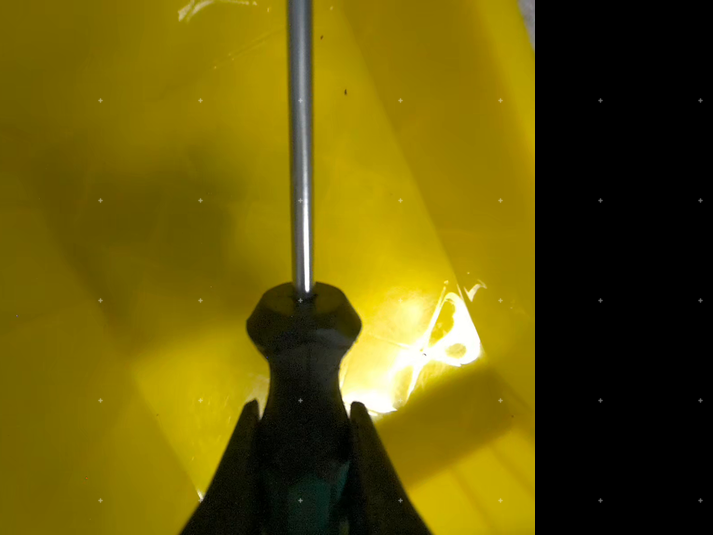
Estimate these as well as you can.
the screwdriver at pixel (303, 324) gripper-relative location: left: 0.0 in / up: 1.6 in / back: 0.1 in
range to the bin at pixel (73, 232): 5.3 in
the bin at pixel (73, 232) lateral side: left
